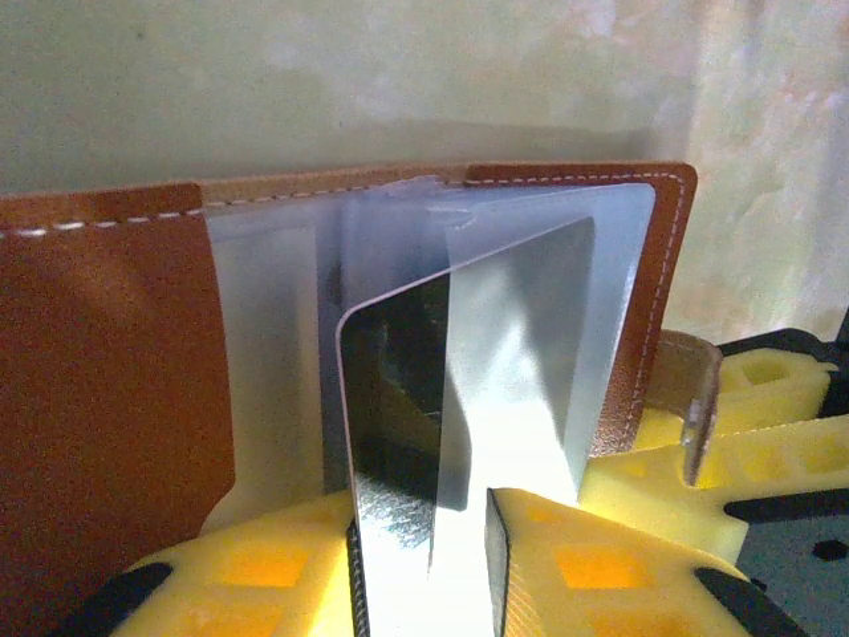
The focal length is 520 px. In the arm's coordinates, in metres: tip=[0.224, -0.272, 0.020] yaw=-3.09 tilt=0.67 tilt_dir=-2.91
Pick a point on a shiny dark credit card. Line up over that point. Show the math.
Shiny dark credit card: at (399, 400)
Going straight down, the gripper lands at: (430, 481)
Error right in the picture ~ -0.010 m
Error up in the picture ~ 0.023 m
Picture right, in the arm's axes = (cos(yaw), sin(yaw)) = (cos(-3.09), sin(-3.09)) = (-0.999, -0.052)
Picture up, in the arm's axes = (-sin(yaw), cos(yaw)) = (0.052, -0.999)
Move = error right * picture right + error up * picture up = -0.010 * (-0.999, -0.052) + 0.023 * (0.052, -0.999) = (0.011, -0.022) m
New position = tip + move = (0.224, -0.272) + (0.011, -0.022) = (0.235, -0.294) m
Distance to move = sqrt(0.011**2 + (-0.022)**2) = 0.025 m
Lined up already (within 0.02 m)? 0.025 >= 0.02, so no
